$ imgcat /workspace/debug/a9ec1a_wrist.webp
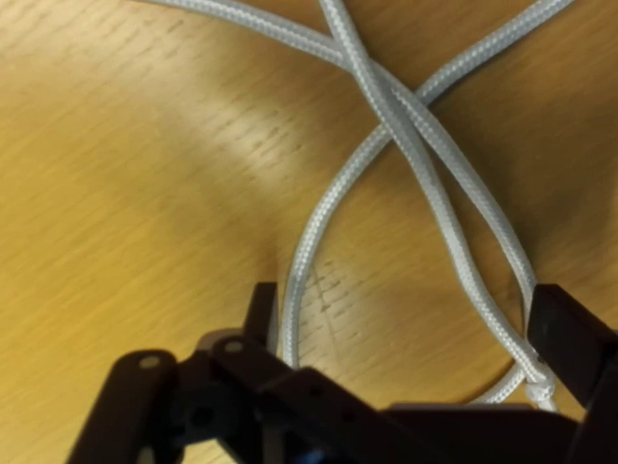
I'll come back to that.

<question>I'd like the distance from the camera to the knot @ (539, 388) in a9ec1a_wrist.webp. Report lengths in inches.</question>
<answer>7.1 inches</answer>
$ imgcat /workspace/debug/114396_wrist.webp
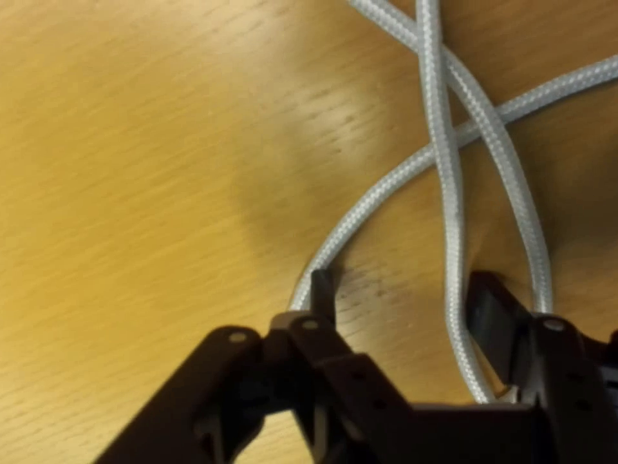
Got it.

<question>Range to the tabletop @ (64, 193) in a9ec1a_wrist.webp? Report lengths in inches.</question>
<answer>6.3 inches</answer>
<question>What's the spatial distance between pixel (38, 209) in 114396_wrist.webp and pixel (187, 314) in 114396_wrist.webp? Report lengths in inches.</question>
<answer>2.7 inches</answer>
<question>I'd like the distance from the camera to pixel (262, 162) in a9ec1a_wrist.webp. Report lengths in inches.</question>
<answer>6.2 inches</answer>
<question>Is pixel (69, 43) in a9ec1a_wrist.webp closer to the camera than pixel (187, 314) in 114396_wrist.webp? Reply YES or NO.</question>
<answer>YES</answer>
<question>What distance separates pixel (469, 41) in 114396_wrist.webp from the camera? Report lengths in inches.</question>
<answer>5.6 inches</answer>
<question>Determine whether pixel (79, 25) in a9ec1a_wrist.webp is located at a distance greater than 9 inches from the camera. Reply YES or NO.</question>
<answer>NO</answer>
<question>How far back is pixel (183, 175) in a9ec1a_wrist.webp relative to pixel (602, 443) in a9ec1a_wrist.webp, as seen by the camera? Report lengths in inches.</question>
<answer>3.3 inches</answer>
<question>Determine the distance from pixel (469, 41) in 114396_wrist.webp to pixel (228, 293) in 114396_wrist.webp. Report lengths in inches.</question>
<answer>4.7 inches</answer>
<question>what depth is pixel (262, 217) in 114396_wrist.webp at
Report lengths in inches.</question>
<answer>6.7 inches</answer>
